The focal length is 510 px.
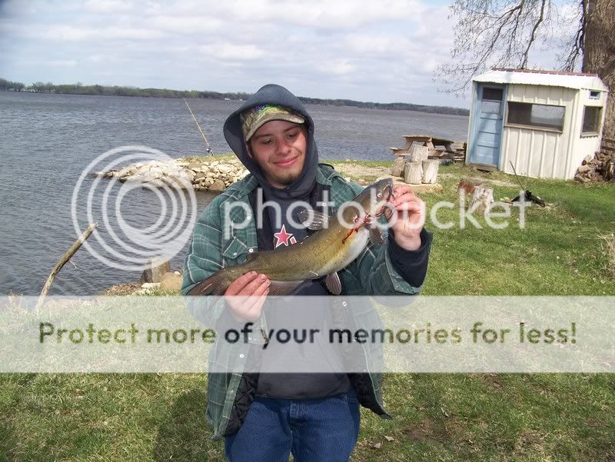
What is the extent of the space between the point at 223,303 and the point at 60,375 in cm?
438

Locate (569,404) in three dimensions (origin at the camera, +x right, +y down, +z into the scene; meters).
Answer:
(3.13, 2.07, 6.08)

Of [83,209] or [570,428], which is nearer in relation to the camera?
[570,428]

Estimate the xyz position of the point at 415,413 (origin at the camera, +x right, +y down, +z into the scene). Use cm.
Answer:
(128, 215, 602)

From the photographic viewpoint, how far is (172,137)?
6294cm

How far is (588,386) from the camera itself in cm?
645

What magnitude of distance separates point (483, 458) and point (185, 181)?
29.0m

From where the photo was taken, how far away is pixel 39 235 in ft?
64.1

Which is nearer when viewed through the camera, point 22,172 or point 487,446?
point 487,446

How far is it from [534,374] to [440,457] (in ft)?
7.44

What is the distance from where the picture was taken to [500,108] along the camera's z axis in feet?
76.0

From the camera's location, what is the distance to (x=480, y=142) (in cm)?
2425

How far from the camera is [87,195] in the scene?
28203mm

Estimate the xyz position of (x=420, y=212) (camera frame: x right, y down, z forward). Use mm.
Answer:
(662, -109, 2994)

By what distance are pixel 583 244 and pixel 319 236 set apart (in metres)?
11.4

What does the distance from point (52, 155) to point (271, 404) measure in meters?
45.1

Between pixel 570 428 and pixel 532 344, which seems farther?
pixel 532 344

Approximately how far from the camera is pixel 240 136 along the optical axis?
155 inches

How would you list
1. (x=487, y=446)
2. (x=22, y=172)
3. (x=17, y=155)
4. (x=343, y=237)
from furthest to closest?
1. (x=17, y=155)
2. (x=22, y=172)
3. (x=487, y=446)
4. (x=343, y=237)

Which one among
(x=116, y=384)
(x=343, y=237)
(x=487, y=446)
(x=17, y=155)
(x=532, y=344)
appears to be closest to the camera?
(x=343, y=237)

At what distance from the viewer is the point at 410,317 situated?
8.48 metres

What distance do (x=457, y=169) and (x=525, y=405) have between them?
753 inches

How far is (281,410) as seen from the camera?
131 inches
